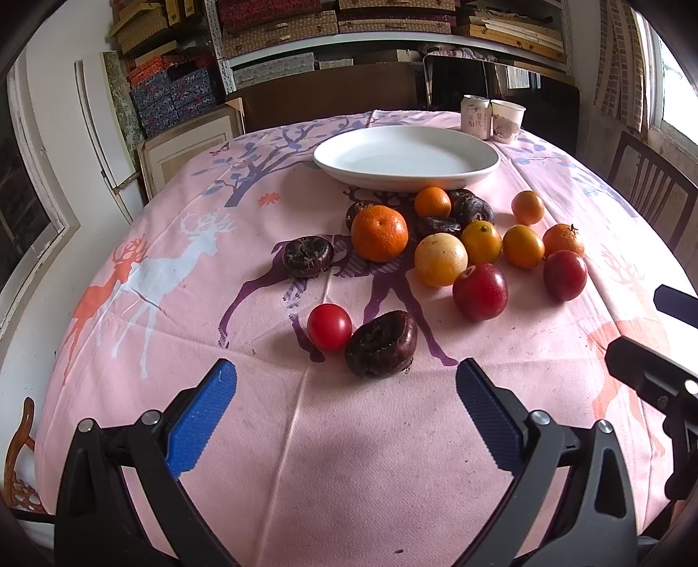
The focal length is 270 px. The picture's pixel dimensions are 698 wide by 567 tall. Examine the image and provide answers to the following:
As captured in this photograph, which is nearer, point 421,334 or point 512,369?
point 512,369

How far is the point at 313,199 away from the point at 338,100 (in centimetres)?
103.3

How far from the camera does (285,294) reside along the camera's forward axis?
0.702 ft

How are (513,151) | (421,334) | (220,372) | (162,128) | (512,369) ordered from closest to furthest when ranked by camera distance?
1. (220,372)
2. (512,369)
3. (421,334)
4. (513,151)
5. (162,128)

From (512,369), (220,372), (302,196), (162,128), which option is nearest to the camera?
(220,372)

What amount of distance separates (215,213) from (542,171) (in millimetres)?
506

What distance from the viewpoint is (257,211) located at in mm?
312

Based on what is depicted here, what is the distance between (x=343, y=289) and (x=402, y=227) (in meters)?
0.067

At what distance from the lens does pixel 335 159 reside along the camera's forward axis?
0.370 metres

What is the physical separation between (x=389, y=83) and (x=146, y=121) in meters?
1.335

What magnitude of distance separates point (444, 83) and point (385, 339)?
9.989 feet

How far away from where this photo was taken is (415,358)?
16.1cm

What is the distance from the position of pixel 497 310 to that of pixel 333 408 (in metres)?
0.119

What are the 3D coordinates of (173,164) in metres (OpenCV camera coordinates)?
(-0.887, -0.632, 1.068)

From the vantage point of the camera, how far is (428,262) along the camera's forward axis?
0.183 m

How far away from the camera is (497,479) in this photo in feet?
0.315

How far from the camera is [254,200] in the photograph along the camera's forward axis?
336mm

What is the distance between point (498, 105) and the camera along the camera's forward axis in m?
0.364

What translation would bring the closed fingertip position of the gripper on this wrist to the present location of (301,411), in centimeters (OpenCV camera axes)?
(-2.6, 3.9, 1.4)

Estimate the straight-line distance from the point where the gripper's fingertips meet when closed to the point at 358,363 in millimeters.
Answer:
14

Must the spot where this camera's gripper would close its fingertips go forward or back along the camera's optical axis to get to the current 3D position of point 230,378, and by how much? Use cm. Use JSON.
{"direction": "back", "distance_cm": 2.5}

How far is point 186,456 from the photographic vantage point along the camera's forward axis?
60 millimetres

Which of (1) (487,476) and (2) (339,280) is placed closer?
(1) (487,476)

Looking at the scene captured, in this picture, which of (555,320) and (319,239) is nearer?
(555,320)

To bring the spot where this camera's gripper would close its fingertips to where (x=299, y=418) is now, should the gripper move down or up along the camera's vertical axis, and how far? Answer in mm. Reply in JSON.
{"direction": "down", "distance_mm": 42}

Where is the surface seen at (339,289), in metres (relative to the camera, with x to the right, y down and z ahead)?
(-0.005, 0.002, 0.210)

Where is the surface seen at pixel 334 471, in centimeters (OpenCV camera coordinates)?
(-0.6, 9.6, 11.7)
